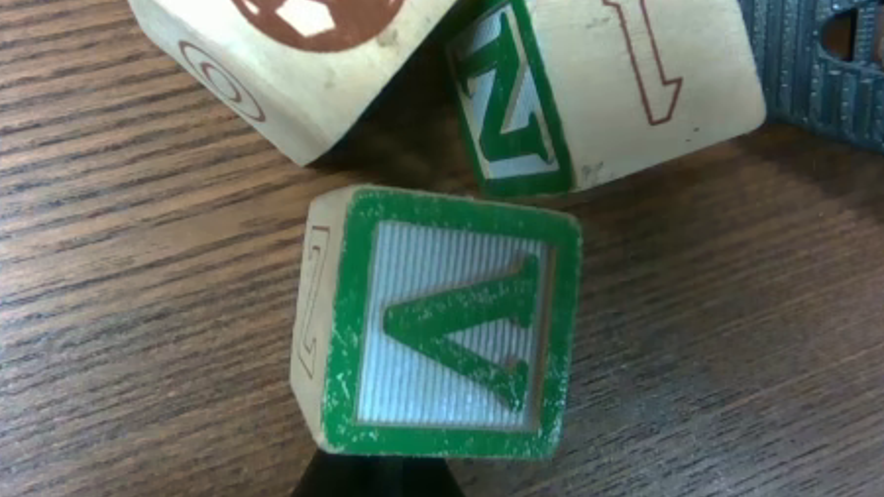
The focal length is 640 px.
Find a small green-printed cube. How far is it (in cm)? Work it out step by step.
Position in the image: (439, 274)
Endpoints: (419, 454), (449, 196)
Size in the image = √((449 − 419)² + (454 − 196)²) = 260 px
Actual size ≈ 3.0 cm
Distance = focal length × actual size / size in the image = 640 × 3.0 / 260 = 7.4 cm
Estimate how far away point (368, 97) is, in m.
0.072
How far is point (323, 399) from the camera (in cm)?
7.1
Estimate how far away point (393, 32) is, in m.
0.073
